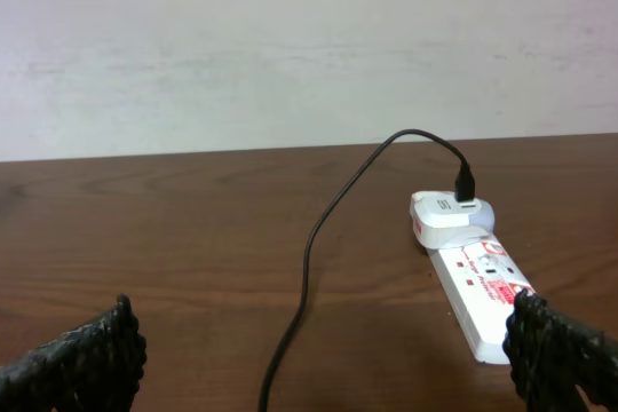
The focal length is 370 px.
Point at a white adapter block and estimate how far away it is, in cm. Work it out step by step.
Location: (483, 279)
Endpoints: (454, 312), (526, 280)
Size in pixels = sqrt((526 - 454)^2 + (312 - 280)^2) = 79 px
Real size ≈ 6.4 cm
Depth = focal length * real size / size in pixels = 370 * 6.4 / 79 = 30.0 cm
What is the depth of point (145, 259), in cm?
38.3
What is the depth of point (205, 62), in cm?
54.2
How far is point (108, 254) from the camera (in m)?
0.392
